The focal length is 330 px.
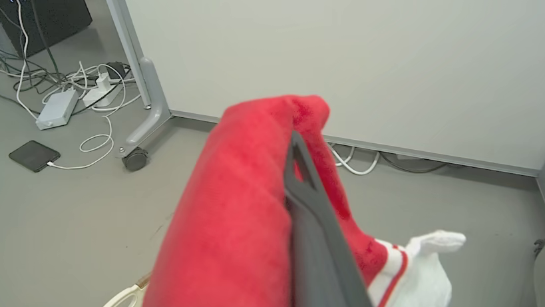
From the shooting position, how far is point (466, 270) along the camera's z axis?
59.1cm

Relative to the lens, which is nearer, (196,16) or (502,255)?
(502,255)

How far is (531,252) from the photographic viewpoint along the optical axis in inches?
23.60

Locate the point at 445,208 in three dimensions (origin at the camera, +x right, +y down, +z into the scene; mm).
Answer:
(367, 116, 693)

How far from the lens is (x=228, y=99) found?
0.830 metres

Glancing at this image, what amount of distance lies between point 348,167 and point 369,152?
8.1cm

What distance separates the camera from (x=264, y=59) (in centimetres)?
71.4

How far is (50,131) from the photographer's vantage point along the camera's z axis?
108.3 cm

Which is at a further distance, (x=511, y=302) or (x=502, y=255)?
(x=502, y=255)

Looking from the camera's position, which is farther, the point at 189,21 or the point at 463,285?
the point at 189,21

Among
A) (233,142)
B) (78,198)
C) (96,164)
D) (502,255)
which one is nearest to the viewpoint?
(233,142)

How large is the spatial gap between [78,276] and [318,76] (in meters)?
0.637

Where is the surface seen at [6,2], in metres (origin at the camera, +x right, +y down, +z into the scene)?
(-1.205, -0.681, 1.392)

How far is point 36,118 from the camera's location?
3.802 feet

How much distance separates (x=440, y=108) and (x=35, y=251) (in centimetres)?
90.8

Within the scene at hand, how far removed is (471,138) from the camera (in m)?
0.649

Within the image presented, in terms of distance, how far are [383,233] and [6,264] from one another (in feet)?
2.621

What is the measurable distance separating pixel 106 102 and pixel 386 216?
1.026 metres

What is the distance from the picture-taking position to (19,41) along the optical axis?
1493 mm

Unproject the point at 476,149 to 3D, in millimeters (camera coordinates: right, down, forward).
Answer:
(422, -8, 661)

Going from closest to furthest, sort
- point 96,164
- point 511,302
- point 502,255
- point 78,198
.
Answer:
point 511,302 < point 502,255 < point 78,198 < point 96,164

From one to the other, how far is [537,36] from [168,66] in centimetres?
78.7

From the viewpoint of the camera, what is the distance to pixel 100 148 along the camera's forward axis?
98.1 centimetres
